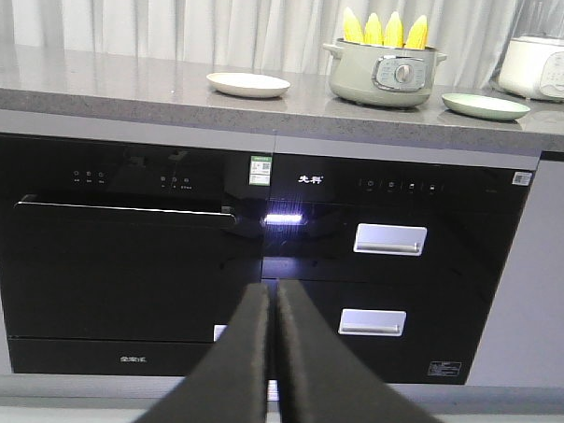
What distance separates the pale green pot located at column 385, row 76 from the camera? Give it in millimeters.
1002 millimeters

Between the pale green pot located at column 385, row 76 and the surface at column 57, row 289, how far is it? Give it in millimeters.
868 millimeters

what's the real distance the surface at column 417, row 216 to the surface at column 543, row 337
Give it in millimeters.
524 millimeters

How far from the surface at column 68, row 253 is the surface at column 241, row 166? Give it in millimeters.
427 millimeters

